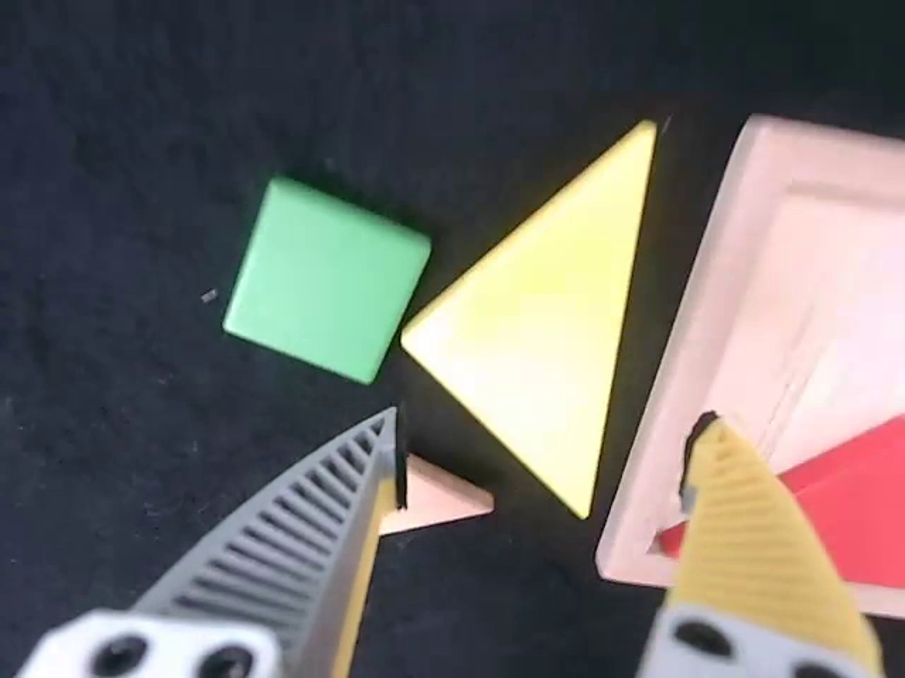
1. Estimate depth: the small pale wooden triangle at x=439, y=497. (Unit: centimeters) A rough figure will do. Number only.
16
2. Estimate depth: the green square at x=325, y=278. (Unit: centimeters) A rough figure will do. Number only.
14
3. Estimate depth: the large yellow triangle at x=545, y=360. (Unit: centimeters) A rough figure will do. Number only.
15
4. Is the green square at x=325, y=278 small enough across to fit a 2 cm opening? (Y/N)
N
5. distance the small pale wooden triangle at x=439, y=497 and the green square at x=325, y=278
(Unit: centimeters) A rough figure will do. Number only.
6
